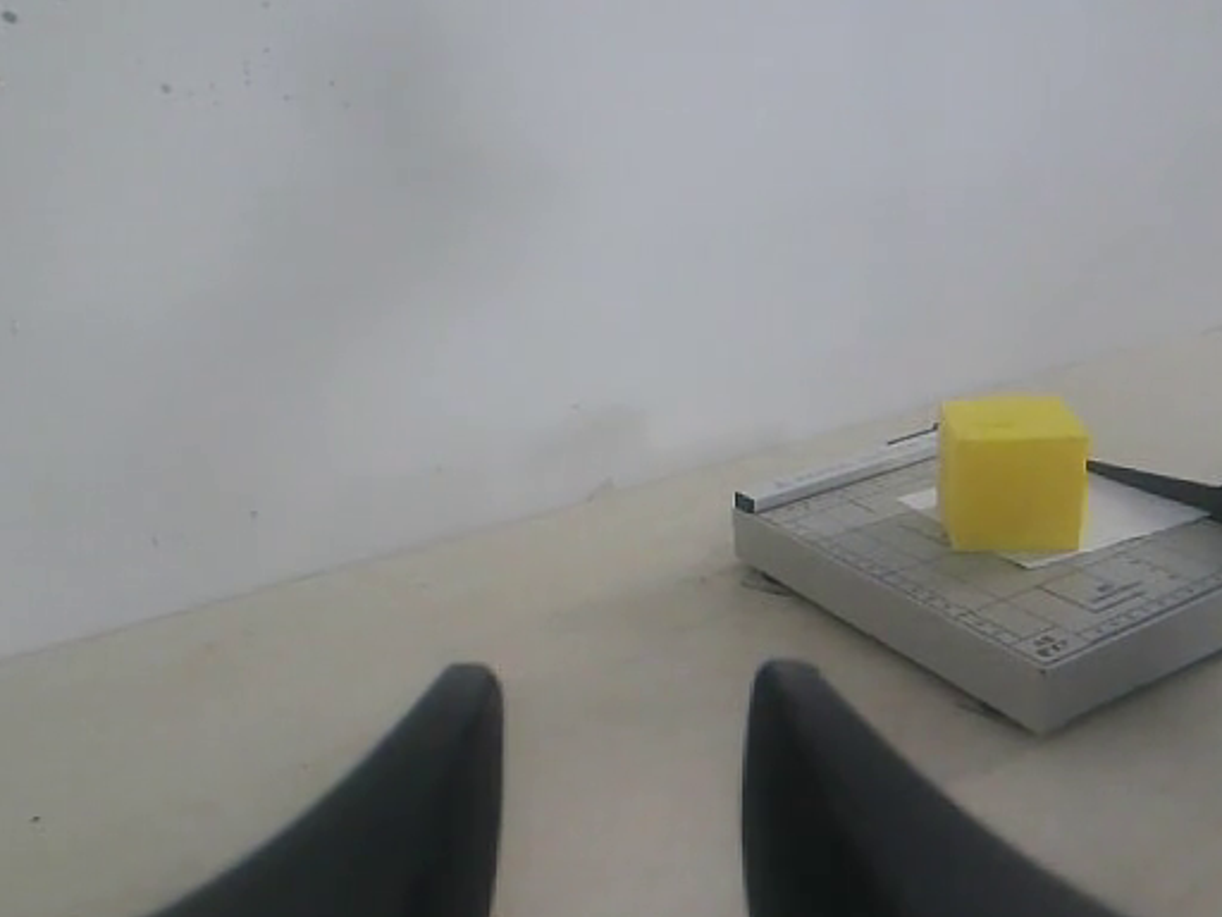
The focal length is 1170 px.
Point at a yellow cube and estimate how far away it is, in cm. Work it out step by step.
Location: (1013, 452)
Endpoints: (1013, 397), (1013, 550)
Apparent size = 550 − 397 = 153 px
True size ≈ 7.9 cm
Distance = focal length × true size / apparent size = 1170 × 7.9 / 153 = 60.4 cm
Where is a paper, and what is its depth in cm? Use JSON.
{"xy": [1120, 512], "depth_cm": 61.8}
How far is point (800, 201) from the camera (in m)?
0.780
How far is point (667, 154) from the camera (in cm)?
72.1
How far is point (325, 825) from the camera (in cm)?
8.2
